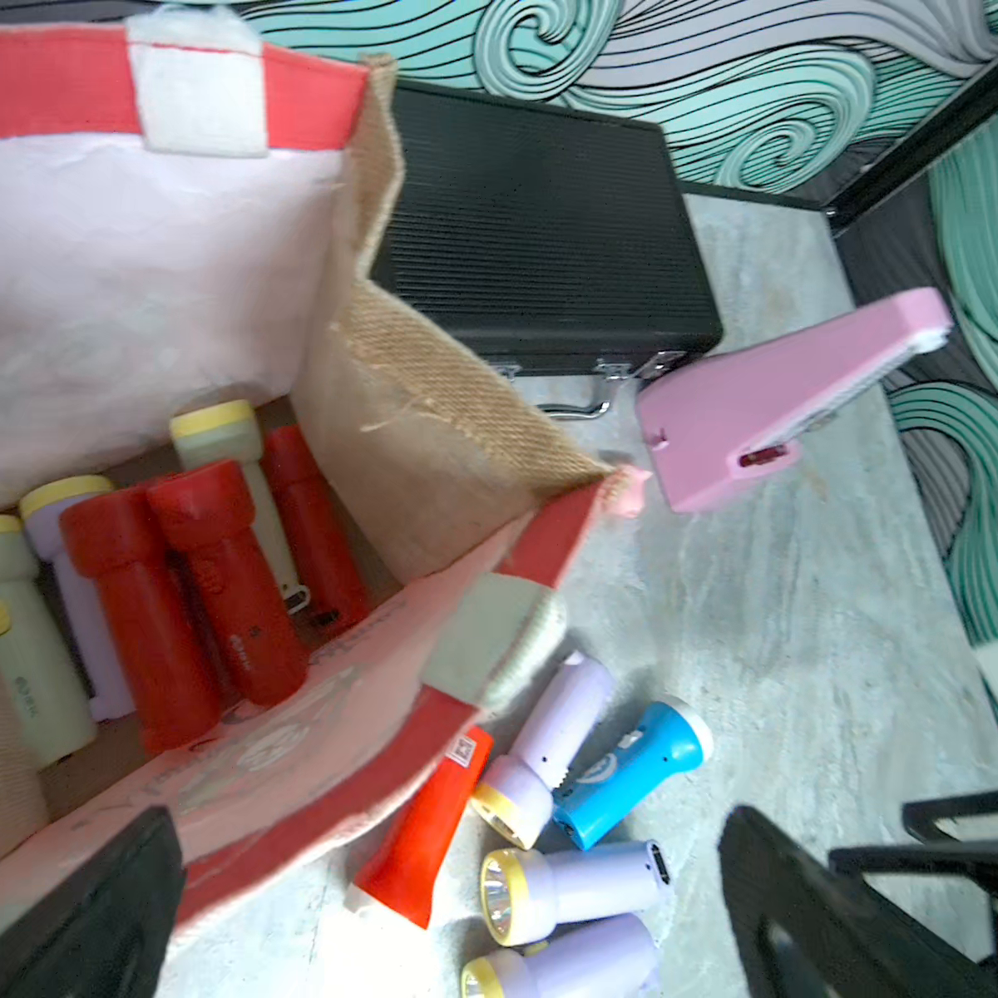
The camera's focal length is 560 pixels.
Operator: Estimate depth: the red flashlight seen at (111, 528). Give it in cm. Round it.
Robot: Maybe 27 cm.
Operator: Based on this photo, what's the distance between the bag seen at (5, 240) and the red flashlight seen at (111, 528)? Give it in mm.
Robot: It's about 121 mm.
